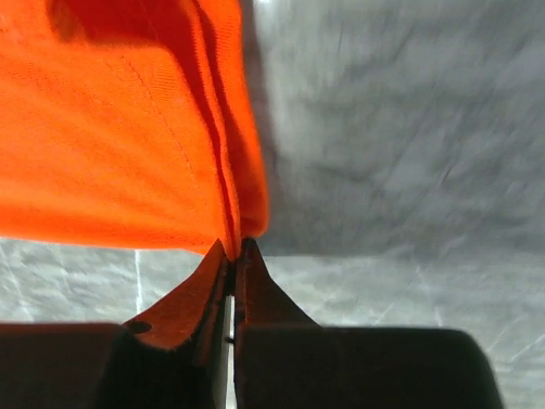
quick check: point column 75, row 48 or point column 101, row 153 closer to cam? point column 75, row 48
Point column 47, row 125 is how far from the camera? A rough figure will do. Say it as you would aloud. one hundred sixteen millimetres
Is the camera more than 40 millimetres away from point column 159, row 332? Reply YES or NO. YES
